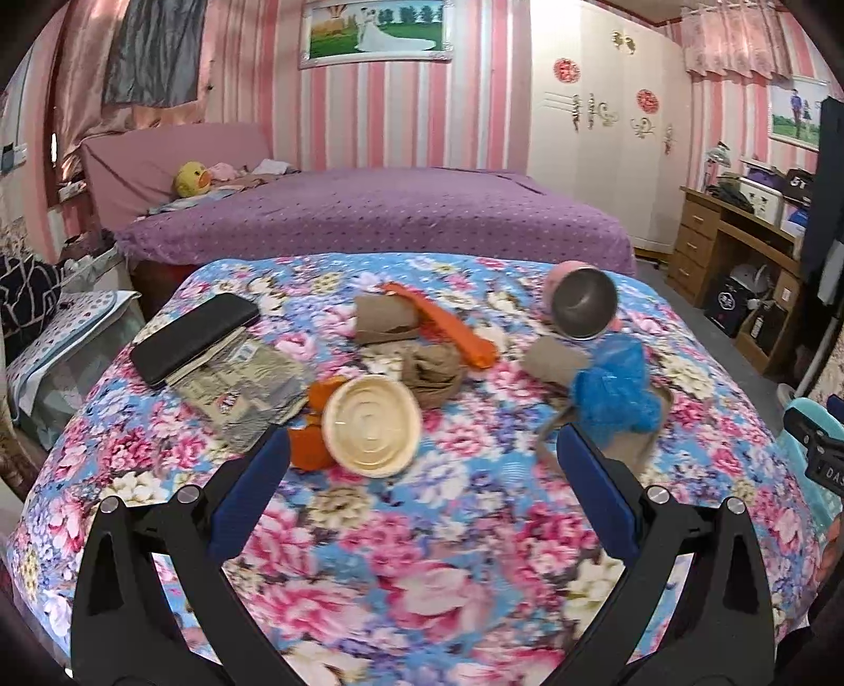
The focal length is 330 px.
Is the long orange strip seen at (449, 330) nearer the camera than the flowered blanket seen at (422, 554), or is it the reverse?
The flowered blanket.
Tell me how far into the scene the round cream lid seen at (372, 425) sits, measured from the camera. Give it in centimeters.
19.3 cm.
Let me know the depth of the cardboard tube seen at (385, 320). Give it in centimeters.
28.9 cm.
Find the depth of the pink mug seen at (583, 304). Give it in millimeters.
336 mm.
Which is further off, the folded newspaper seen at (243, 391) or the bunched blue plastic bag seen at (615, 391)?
The folded newspaper.
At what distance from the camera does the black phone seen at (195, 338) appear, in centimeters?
27.1 cm.
